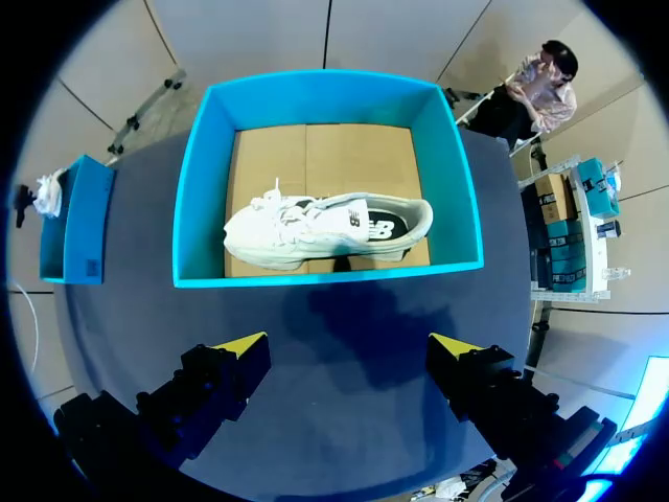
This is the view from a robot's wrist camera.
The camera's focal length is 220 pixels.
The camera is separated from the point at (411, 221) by 12.0 in.
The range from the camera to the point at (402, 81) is 10.0 in.
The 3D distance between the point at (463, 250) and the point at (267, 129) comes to 15.9 in.
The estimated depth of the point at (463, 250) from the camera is 10.8 in.
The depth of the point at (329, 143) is 14.4 in.
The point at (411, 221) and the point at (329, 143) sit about 8.3 in from each other.
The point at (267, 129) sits 13.8 in from the camera.
